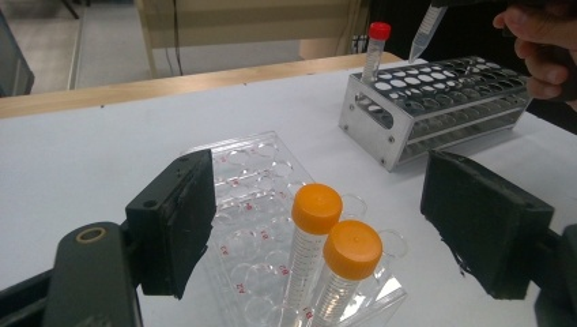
Operator: I'm curious how wide the orange cap at column 353, row 244 is. I need it in cm.
Robot: 1.9 centimetres
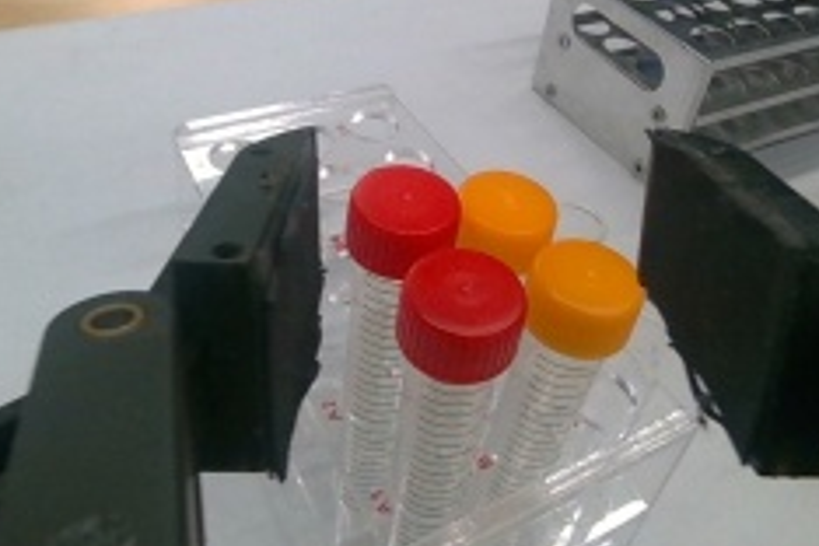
Operator: I'm curious how wide the red cap at column 460, row 323 is.
A: 1.9 centimetres
B: 19.5 centimetres
C: 4.2 centimetres
D: 9.0 centimetres
Robot: A: 1.9 centimetres
